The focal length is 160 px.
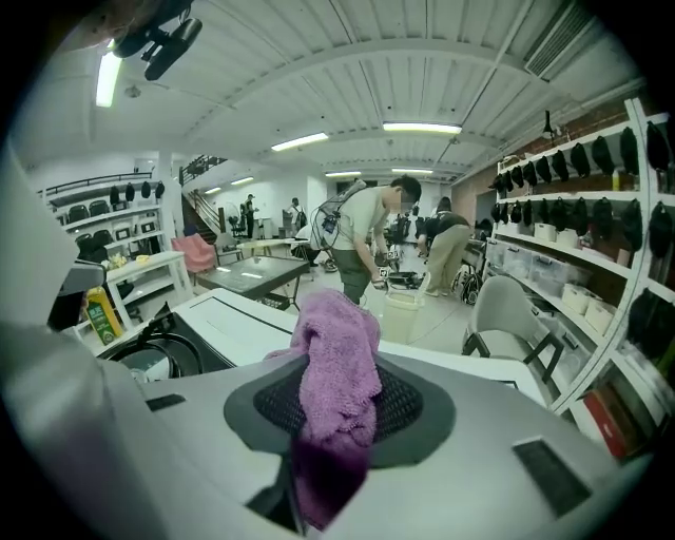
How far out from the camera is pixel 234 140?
272.0 cm

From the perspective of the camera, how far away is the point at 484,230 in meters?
2.687

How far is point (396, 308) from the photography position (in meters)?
1.228

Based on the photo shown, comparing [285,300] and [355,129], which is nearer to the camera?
[285,300]

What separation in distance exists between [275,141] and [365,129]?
2.204 metres

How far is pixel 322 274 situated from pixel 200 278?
2151 millimetres

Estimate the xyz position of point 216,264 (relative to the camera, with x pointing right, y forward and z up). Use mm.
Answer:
(-2566, 2813, 111)

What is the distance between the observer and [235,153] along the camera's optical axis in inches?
129.21

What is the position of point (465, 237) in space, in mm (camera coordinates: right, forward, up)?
(1630, 1740, 414)

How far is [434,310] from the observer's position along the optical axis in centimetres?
181.3

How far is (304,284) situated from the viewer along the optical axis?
2.523m

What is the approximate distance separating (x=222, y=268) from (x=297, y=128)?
3421mm

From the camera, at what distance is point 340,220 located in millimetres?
1233

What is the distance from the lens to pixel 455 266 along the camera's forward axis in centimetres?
200.2

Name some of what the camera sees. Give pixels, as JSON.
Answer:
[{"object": "purple cloth", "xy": [339, 359]}]

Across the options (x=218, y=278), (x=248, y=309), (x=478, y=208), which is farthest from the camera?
(x=478, y=208)

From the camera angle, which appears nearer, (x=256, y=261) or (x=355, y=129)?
(x=256, y=261)

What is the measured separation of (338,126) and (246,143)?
231.7 centimetres
